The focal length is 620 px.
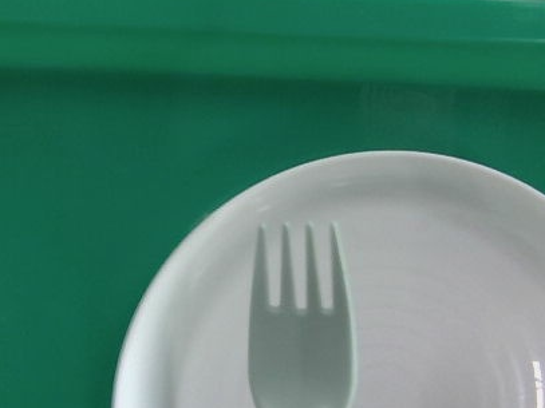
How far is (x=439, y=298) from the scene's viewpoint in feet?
0.733

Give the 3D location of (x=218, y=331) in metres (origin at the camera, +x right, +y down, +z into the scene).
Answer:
(-0.019, 0.044, 0.217)

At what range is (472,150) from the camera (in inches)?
8.74

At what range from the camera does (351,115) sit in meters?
0.219

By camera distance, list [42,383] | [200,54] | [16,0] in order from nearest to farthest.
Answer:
1. [16,0]
2. [200,54]
3. [42,383]

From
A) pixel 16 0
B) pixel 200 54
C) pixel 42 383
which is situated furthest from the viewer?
pixel 42 383

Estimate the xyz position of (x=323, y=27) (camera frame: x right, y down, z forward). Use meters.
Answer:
(0.015, -0.053, 0.182)

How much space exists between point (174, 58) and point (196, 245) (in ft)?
0.206

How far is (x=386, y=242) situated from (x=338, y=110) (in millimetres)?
49

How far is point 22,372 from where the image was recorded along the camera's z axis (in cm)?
22.3

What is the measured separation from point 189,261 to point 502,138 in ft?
0.388

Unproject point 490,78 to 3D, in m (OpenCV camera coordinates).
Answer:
(0.076, -0.044, 0.216)

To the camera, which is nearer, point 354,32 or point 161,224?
point 354,32

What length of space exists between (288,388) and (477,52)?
0.121m

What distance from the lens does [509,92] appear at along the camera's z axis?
8.65 inches

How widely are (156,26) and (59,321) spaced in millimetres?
111

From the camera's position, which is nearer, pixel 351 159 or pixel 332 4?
pixel 332 4

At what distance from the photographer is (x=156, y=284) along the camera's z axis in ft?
0.653

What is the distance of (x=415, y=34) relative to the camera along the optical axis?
184 mm

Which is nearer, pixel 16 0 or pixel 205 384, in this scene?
pixel 16 0

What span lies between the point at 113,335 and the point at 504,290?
13.9 cm

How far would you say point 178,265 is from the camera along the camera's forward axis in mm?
201

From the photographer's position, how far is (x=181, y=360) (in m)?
0.216
